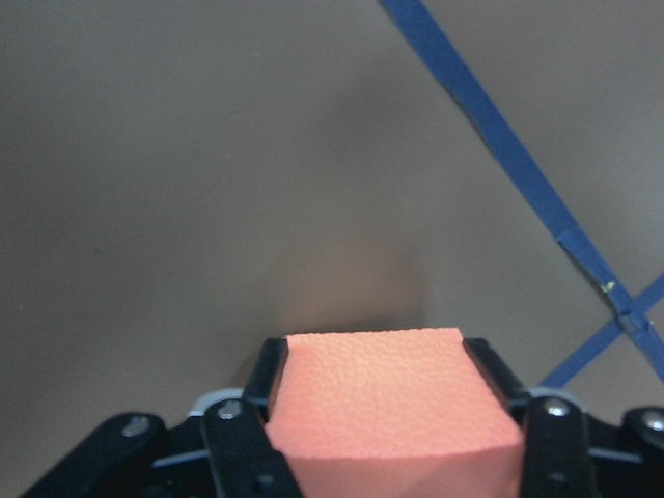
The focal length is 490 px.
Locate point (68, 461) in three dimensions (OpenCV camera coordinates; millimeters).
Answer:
(-53, 42, 94)

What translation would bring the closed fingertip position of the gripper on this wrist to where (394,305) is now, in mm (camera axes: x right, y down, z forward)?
(7, -18, 10)

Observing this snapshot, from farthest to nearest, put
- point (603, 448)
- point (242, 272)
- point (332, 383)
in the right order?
point (242, 272) > point (332, 383) > point (603, 448)

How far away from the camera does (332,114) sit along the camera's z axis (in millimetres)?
146

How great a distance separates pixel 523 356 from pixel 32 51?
18.8 centimetres

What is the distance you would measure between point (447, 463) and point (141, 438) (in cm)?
6.7

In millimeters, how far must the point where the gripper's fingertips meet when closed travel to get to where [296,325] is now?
29

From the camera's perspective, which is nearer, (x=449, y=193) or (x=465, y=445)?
(x=465, y=445)

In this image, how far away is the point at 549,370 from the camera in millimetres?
192

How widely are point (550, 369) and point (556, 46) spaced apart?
0.120 m

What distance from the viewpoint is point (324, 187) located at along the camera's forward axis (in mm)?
152

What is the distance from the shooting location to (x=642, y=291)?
0.190m

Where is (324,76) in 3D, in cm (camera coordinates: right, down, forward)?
(-0.5, -5.0, 14.2)

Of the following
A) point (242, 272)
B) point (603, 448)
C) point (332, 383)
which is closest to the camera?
point (603, 448)

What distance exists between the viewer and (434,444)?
4.32 inches

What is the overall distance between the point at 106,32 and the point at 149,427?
10.1 cm

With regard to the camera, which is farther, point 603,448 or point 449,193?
point 449,193

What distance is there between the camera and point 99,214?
14.0 cm

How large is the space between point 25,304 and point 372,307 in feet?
0.352

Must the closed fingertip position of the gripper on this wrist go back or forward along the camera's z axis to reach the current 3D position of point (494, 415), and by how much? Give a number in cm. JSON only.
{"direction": "back", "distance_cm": 4.4}

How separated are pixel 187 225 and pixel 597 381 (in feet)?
0.565

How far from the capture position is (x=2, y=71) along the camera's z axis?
0.411ft

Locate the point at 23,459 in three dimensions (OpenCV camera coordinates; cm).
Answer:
(-10.3, 6.9, 15.6)

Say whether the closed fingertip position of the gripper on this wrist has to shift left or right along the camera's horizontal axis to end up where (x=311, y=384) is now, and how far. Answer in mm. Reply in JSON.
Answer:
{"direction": "left", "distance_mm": 19}

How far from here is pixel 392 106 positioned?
14.9cm

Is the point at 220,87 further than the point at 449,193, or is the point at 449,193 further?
the point at 449,193

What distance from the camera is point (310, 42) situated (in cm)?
13.9
